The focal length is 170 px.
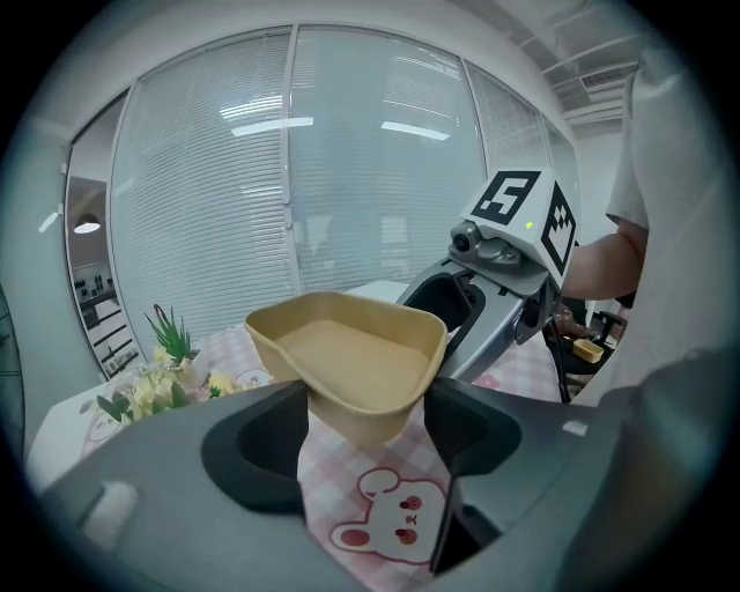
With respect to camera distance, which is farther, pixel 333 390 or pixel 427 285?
pixel 427 285

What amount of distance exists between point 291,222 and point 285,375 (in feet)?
2.32

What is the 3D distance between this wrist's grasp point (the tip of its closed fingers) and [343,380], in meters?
0.04

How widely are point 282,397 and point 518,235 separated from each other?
16.1 centimetres

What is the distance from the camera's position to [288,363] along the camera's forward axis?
0.09 m

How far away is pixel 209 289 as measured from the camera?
24.90 inches

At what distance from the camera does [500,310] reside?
104mm

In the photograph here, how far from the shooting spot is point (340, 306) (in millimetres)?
166

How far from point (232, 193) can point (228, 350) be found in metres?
0.67

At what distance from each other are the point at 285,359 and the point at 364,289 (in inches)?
23.55

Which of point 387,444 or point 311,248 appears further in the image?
point 311,248

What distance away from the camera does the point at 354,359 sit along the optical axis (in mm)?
150

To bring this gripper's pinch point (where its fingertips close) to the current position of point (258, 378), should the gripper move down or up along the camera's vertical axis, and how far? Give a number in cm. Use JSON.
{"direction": "down", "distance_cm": 7.7}

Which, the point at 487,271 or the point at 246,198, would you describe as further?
the point at 246,198

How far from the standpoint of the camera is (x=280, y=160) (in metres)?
0.57

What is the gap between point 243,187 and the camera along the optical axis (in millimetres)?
564

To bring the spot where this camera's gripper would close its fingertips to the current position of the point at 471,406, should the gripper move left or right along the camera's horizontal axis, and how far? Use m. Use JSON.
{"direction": "right", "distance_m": 0.027}

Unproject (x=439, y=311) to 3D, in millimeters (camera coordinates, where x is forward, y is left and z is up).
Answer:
(189, -78, -19)

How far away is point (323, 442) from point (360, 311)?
5.76 inches

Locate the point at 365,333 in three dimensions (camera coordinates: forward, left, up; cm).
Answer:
(18.3, 0.5, -4.1)

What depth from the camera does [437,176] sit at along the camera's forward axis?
759 mm

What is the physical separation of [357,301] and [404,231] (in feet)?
2.33

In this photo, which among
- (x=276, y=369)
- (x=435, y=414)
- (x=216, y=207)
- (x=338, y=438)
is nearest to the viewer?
(x=435, y=414)

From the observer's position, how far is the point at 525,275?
10.0cm

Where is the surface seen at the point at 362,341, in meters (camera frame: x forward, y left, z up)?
(0.171, 0.008, -0.047)

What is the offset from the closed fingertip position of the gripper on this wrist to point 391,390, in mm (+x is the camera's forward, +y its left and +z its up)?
(7, -7, -15)

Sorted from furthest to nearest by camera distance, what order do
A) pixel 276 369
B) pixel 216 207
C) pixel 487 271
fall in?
pixel 216 207, pixel 487 271, pixel 276 369
